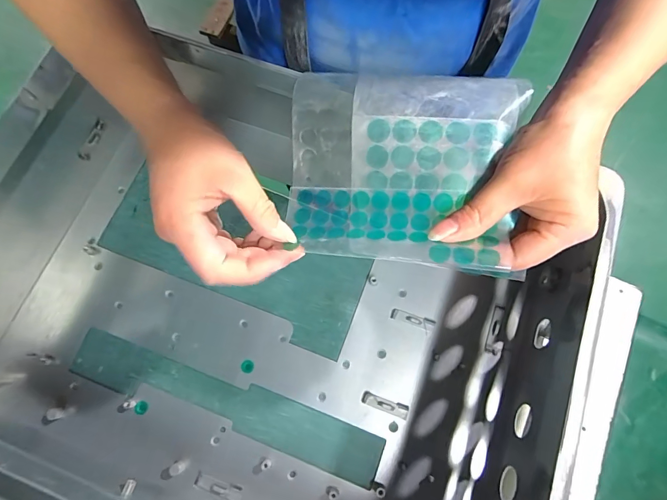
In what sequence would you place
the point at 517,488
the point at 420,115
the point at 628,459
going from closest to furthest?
1. the point at 420,115
2. the point at 517,488
3. the point at 628,459

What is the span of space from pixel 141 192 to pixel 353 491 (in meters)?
0.35

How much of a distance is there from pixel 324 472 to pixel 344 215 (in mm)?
225

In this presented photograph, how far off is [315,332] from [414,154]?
197 mm

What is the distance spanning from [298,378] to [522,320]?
0.21m

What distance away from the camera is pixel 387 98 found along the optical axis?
237 mm

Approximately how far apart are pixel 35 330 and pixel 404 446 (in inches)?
14.18

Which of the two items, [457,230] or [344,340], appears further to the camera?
[344,340]

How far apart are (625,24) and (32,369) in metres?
0.53

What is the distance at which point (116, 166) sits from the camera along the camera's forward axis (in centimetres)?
40.5

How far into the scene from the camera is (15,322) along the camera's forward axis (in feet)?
1.19

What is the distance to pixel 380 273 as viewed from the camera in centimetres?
36.8

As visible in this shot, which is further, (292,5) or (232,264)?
(292,5)

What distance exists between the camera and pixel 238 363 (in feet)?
1.14

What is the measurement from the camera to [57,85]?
29.9cm

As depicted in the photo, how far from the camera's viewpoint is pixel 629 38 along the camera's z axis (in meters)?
0.20

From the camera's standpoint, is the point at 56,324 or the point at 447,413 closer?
the point at 447,413

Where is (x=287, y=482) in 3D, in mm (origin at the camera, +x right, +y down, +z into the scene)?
(-39, 197, 317)

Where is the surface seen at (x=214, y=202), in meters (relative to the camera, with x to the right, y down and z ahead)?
(-0.069, -0.027, 0.217)

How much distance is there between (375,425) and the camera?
1.080 ft

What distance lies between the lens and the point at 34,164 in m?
0.33

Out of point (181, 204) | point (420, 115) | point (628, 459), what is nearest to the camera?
point (181, 204)

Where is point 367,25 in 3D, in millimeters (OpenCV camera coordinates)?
(31, -203, 337)
